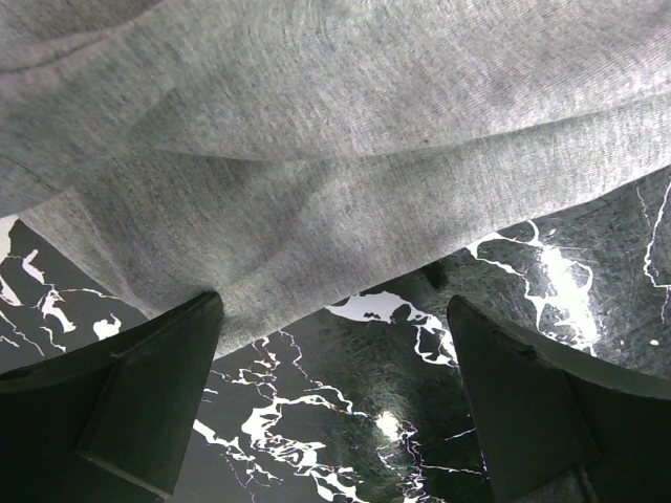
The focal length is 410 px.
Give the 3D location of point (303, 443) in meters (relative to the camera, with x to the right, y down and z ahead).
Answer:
(-0.016, 0.092, 0.198)

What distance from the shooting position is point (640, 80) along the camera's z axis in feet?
0.360

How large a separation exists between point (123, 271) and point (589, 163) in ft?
0.504

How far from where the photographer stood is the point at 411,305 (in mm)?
160

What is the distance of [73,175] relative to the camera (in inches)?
4.64

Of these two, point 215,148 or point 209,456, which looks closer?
point 215,148

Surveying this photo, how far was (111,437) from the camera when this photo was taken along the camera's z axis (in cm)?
8.2

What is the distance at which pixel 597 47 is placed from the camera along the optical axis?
10.7cm

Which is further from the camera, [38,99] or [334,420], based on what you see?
[334,420]

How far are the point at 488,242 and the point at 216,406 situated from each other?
0.134m

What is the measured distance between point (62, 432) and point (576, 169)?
0.144 meters

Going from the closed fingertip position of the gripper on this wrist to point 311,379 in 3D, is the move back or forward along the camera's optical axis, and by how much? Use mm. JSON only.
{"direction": "forward", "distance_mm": 28}

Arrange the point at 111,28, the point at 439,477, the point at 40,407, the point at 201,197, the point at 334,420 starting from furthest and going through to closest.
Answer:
the point at 439,477
the point at 334,420
the point at 201,197
the point at 111,28
the point at 40,407

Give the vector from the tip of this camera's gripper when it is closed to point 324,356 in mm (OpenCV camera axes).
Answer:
(-3, 23, 21)

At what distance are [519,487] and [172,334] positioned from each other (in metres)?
0.095

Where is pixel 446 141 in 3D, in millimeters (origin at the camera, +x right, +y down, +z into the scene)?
(32, -33, 118)

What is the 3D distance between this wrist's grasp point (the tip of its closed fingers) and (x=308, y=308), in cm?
0.8

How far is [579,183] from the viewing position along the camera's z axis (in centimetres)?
12.8

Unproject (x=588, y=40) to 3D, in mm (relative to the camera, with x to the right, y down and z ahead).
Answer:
(67, -57, 107)

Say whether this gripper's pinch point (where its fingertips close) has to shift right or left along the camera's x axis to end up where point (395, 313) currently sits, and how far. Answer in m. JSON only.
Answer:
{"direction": "right", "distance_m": 0.025}

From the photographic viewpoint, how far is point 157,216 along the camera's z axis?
5.07 inches

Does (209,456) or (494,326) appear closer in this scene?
(494,326)

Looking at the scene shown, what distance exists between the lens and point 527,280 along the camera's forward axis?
0.157 m

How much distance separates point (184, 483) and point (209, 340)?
4.56 inches

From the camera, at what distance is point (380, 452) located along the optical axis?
20.5cm

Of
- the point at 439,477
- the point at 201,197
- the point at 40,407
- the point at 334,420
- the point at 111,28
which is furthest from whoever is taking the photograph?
the point at 439,477

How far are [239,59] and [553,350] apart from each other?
10.7 cm
